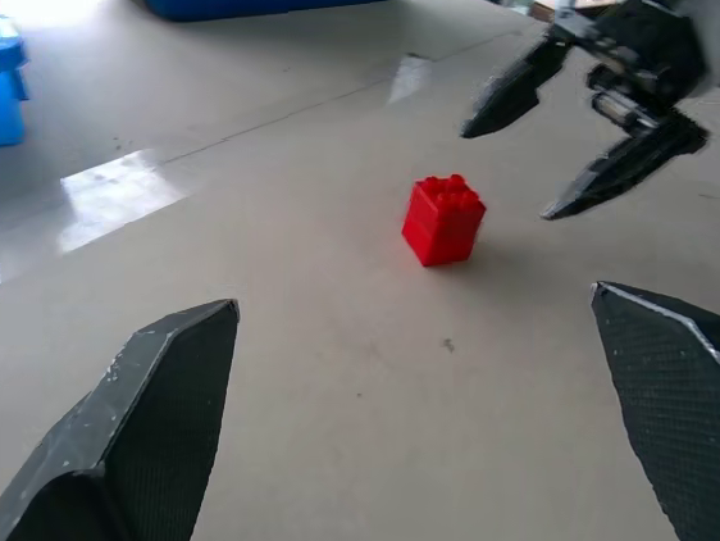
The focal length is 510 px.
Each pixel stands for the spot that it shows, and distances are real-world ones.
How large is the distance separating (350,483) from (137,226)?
18.6cm

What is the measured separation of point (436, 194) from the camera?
0.27m

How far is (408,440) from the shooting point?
195 mm

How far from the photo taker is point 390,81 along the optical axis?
47.0 cm

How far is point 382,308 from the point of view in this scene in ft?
0.82

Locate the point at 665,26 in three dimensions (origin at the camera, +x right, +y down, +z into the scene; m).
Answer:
(0.146, -0.117, 0.239)

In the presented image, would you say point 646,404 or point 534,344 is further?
point 534,344

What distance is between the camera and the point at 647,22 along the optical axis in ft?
0.79

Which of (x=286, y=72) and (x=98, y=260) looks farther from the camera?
(x=286, y=72)

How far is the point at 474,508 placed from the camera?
0.581 feet

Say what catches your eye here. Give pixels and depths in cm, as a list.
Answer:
- red cube (446, 221): 26.2 cm

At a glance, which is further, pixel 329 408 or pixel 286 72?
pixel 286 72

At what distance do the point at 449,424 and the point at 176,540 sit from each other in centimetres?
14.8

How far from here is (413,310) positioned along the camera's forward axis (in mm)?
251

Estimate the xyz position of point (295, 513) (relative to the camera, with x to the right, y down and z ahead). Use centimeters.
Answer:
(-2.2, 8.2, 16.8)

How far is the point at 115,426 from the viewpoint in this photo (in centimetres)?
6.1

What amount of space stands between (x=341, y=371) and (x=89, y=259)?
0.14 m

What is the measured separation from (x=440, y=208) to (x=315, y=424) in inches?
4.97
